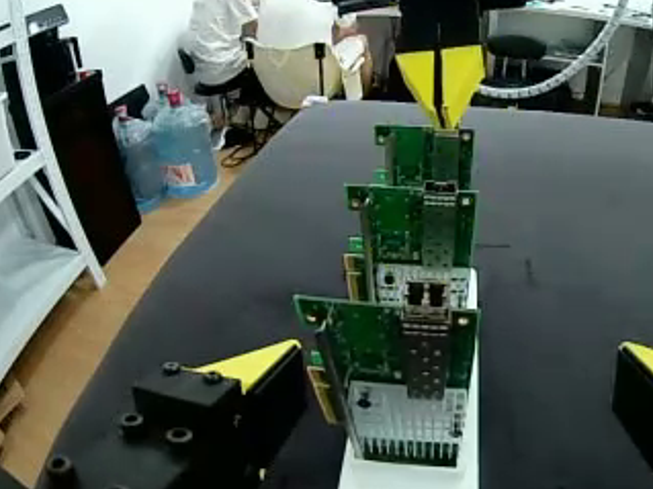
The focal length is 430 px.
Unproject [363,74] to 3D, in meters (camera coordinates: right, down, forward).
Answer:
(0.168, -0.901, 2.180)

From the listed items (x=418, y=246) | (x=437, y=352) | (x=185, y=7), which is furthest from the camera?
(x=185, y=7)

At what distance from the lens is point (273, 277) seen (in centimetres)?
39.3

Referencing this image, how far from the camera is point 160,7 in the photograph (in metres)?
2.202

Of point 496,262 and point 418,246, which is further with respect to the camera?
point 496,262

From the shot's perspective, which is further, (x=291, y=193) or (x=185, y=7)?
(x=185, y=7)

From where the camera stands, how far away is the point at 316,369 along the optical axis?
176 millimetres

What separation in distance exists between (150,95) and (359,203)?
254.5cm

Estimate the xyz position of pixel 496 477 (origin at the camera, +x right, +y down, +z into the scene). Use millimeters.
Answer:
(90, 145, 219)

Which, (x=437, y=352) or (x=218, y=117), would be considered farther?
(x=218, y=117)

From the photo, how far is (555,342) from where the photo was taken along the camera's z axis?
0.945 ft

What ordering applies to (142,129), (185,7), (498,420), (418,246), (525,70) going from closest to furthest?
(418,246)
(498,420)
(142,129)
(525,70)
(185,7)

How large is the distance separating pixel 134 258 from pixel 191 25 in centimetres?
128.5

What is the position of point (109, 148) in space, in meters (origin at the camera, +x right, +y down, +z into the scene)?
(-0.950, -0.357, 1.641)

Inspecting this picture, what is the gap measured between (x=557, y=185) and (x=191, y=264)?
419 millimetres

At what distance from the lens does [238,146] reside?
8.101 ft

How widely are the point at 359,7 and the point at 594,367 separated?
0.302 m

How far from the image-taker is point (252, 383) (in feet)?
0.287

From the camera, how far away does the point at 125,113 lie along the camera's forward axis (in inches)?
73.90

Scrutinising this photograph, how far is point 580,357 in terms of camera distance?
0.894ft

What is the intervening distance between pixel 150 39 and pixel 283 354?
2.655 m

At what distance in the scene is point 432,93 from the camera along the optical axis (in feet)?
0.636

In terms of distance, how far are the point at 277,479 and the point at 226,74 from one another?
2303 millimetres
